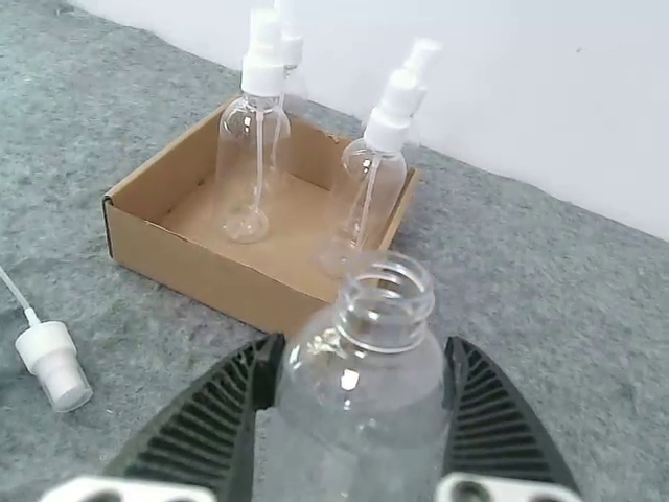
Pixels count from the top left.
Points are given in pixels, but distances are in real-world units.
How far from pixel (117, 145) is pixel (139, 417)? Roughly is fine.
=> I'd say 22cm.
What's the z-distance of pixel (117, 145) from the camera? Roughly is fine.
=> Its depth is about 36cm.
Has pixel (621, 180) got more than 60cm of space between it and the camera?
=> Nope
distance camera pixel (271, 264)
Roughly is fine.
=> Depth: 32cm.
